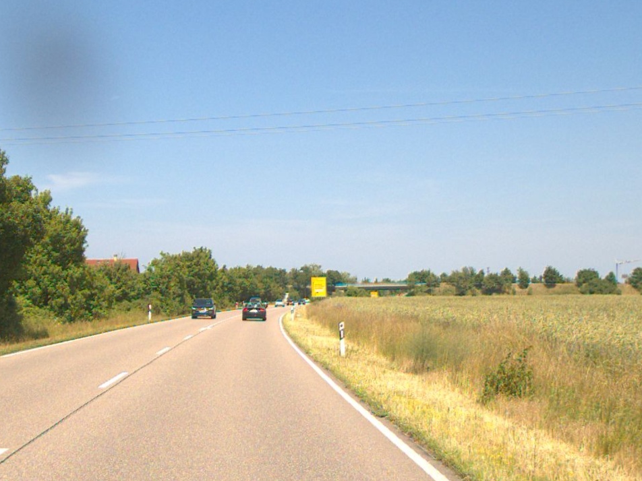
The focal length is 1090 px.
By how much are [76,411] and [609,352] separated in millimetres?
12231

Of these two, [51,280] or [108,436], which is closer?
[108,436]

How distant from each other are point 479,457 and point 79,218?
5159 cm

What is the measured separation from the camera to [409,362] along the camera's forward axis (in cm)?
2771

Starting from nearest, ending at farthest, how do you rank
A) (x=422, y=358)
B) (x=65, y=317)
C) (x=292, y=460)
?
1. (x=292, y=460)
2. (x=422, y=358)
3. (x=65, y=317)

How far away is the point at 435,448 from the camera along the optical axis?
36.5ft

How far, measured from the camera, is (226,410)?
50.0 feet

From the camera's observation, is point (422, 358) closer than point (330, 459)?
No

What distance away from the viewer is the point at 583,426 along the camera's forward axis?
13683 millimetres

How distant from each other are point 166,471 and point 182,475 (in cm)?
33

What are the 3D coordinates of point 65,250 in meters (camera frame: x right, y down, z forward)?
(-14.04, 0.55, 59.10)

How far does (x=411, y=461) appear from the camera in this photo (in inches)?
418

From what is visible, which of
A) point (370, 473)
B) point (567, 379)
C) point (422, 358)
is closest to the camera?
point (370, 473)

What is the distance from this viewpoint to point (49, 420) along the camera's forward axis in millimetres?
13808

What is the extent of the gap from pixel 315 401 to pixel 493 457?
21.1ft

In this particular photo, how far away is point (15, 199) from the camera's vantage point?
140 feet

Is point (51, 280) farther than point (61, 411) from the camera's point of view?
Yes

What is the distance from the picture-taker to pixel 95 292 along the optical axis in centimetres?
6966

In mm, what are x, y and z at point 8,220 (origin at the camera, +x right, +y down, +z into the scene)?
(-11142, -680, 38281)

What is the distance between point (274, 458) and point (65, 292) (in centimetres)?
4929

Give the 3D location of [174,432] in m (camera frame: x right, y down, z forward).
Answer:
(-1.71, 2.14, 12.58)

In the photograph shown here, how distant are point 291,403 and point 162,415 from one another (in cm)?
266

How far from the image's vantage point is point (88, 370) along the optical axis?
24.0 meters
